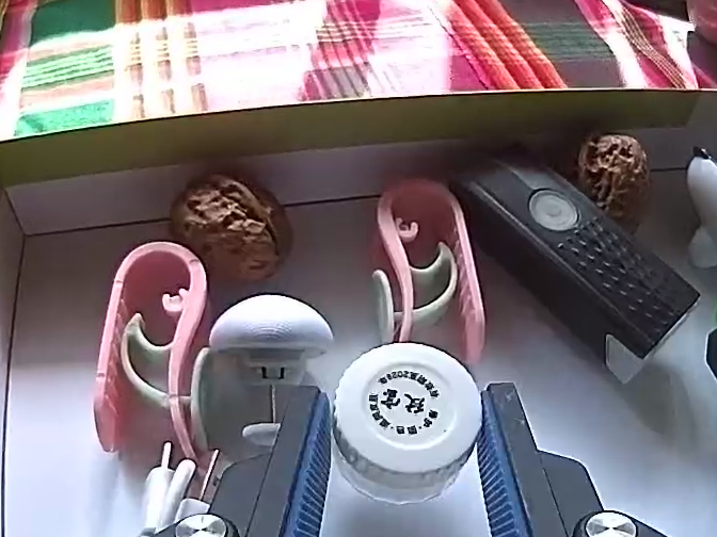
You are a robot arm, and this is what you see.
In reality, the black remote seen at column 618, row 299 is 2.7 cm wide.
